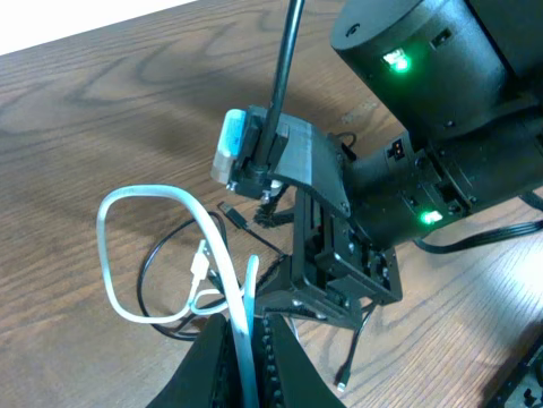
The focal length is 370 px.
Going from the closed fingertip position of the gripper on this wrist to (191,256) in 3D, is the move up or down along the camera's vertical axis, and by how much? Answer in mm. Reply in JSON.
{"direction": "down", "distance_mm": 31}

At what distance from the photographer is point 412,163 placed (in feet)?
0.623

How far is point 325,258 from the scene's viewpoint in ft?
0.624

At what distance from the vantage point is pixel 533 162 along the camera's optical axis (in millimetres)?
163

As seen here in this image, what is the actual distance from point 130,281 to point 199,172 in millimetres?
167

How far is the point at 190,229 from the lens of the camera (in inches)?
18.11

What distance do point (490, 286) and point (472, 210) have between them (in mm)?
468

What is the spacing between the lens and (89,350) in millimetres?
376

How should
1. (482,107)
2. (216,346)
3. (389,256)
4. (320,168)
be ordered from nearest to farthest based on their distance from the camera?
1. (216,346)
2. (482,107)
3. (320,168)
4. (389,256)

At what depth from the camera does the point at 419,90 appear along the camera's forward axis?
14.3 cm

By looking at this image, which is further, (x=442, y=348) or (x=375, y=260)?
(x=442, y=348)

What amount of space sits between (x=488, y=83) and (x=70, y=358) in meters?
0.421

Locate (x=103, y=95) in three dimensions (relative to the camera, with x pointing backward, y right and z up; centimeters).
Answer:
(-49.0, -23.2, 14.9)

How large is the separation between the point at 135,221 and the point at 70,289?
10.4 centimetres

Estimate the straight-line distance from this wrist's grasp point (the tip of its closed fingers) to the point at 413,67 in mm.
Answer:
110

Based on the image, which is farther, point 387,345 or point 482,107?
point 387,345

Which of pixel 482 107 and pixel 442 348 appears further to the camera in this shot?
pixel 442 348

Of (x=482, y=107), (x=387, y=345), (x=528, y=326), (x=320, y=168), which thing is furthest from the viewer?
(x=528, y=326)

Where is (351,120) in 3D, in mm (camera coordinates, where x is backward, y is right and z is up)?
(-611, 129, 136)

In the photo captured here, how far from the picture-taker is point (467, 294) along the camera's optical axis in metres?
0.556

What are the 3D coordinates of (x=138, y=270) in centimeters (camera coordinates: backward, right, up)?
(-42.1, -15.6, -7.8)

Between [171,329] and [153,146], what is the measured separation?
236 mm

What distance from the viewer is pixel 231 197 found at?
1.618 feet

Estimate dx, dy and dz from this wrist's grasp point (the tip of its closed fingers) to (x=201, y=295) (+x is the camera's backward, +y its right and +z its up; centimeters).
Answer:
(-33.6, -7.6, -7.4)

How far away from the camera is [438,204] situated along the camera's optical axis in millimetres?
187

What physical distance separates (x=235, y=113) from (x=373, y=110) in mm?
489

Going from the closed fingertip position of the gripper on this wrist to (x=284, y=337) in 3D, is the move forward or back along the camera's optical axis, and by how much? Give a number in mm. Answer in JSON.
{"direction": "back", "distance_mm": 17}
